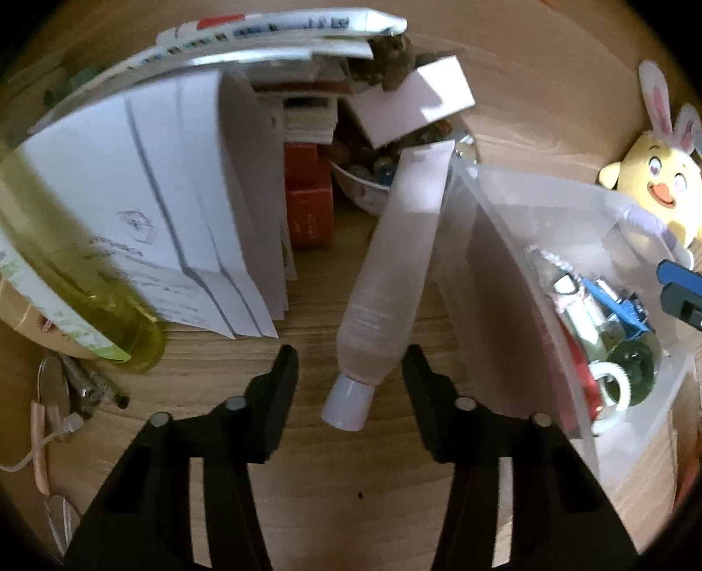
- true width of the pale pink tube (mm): 27
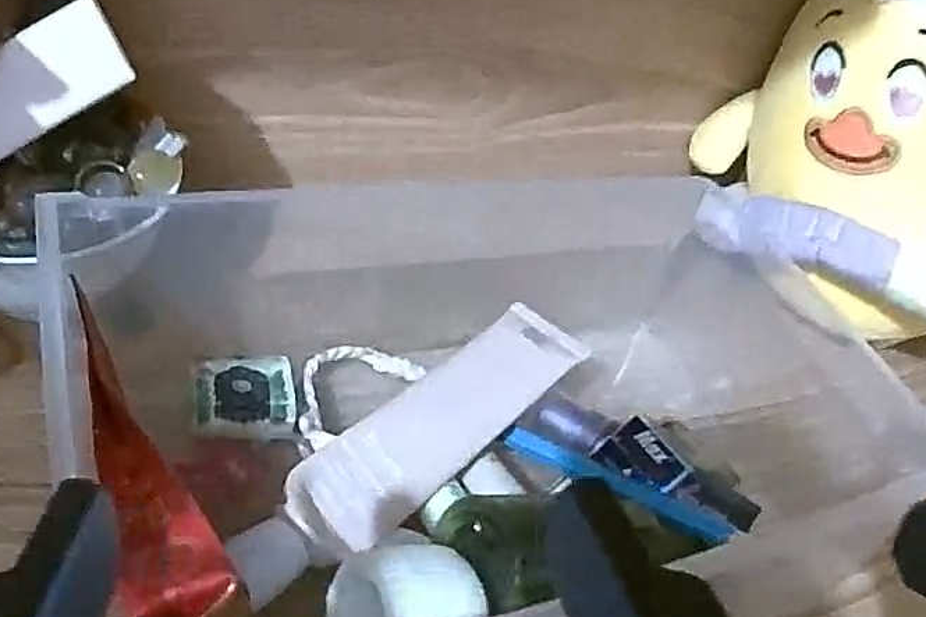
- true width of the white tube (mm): 32
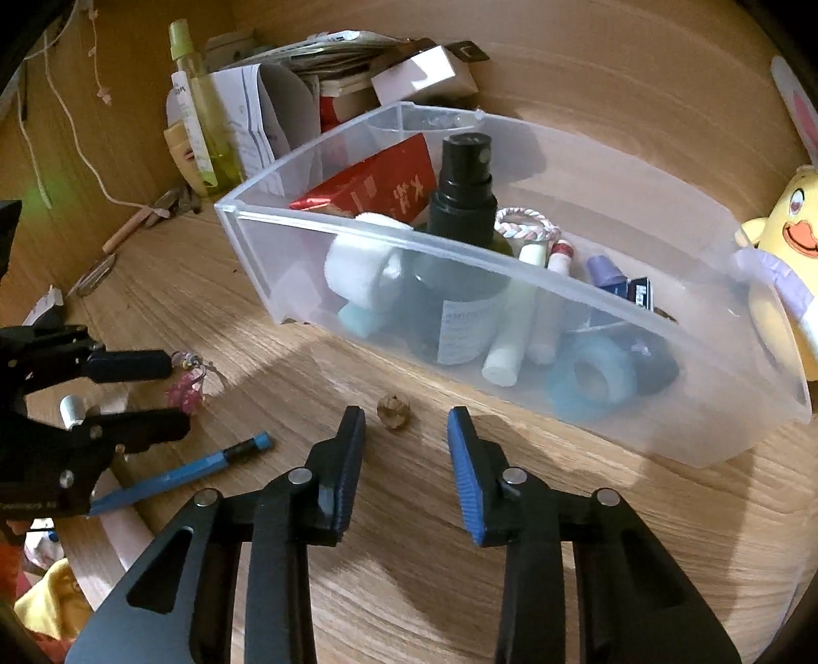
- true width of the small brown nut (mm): 14
